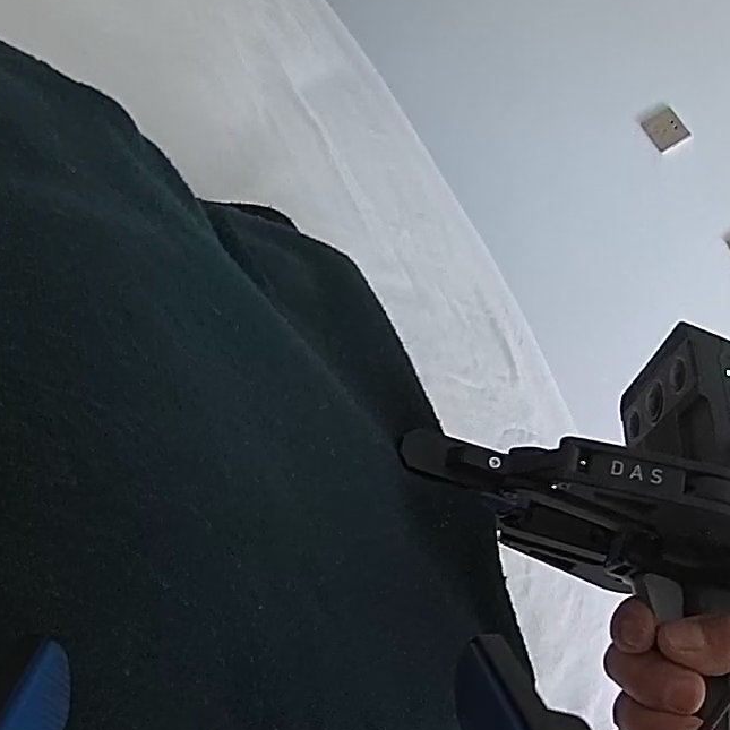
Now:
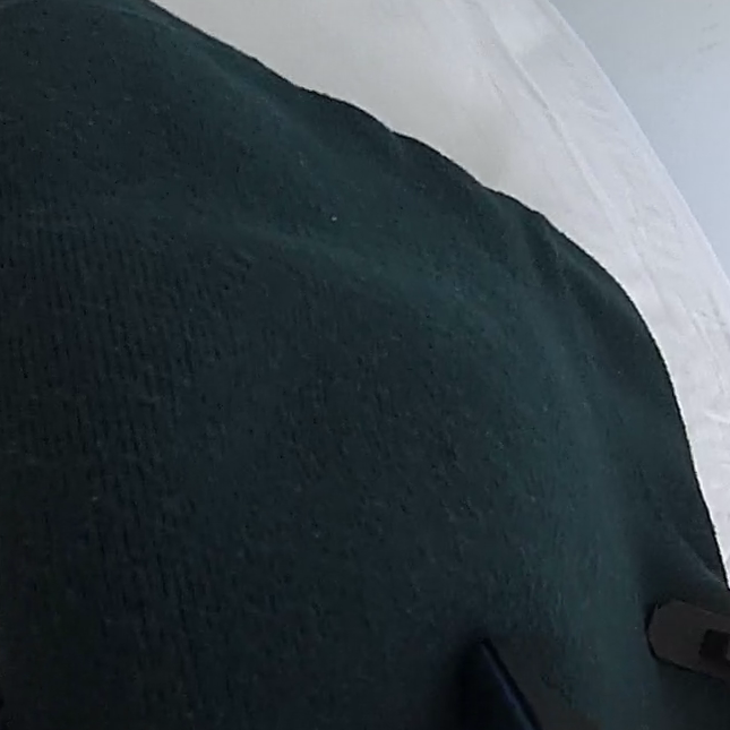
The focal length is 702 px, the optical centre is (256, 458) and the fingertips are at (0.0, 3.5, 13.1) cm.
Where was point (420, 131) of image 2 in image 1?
[169, 147]
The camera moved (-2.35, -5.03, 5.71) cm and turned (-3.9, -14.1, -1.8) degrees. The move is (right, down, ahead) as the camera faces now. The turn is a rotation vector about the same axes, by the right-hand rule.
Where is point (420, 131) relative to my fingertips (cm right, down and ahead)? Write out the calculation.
Match in image 1: (169, 147)
Lens distortion: too large to triangulate
Depth ~ 30.0 cm
Right of the camera ~ 7.8 cm
Down from the camera ~ -15.5 cm
From the fingertips = (right, down, depth) - fingertips = (7.8, -15.5, 30.0) - (0.0, 3.5, 13.1) = (7.8, -19.0, 16.9) cm
Between the fingers? no
